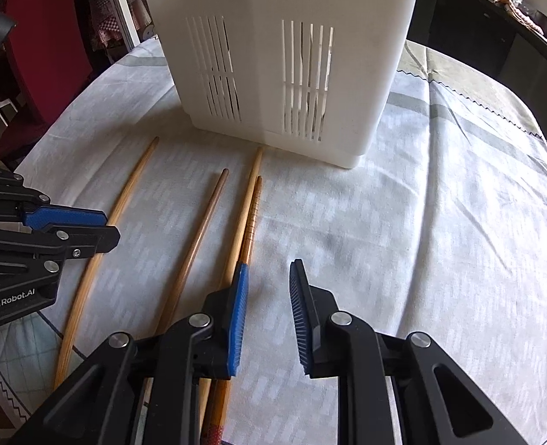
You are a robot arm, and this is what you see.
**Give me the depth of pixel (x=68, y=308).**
about 12.9 centimeters

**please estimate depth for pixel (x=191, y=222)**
about 15.6 centimeters

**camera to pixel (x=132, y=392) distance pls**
about 5.8 centimeters

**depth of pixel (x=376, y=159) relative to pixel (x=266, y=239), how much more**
about 2.4 centimeters

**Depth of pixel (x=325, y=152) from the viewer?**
about 16.2 centimeters

